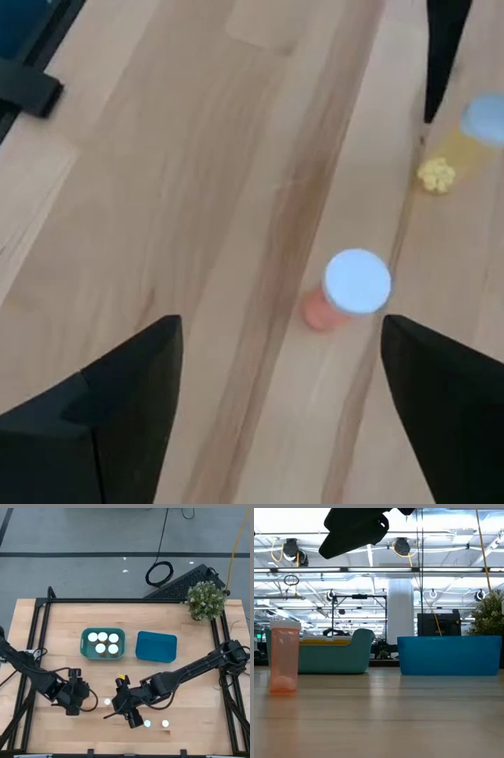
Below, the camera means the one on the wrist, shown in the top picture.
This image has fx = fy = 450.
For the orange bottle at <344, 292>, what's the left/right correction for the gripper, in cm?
Right 3.1 cm
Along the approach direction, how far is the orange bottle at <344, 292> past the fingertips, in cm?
6.2 cm
